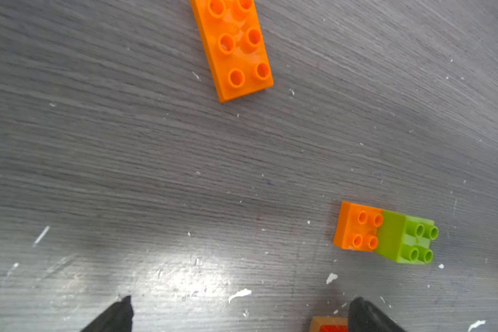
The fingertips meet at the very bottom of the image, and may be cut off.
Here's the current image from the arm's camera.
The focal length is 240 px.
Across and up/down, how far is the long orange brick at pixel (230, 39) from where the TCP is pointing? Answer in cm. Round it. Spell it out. Left by zero centimetres / up by ten centimetres.
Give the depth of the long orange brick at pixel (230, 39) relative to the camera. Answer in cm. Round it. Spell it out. Twelve centimetres.
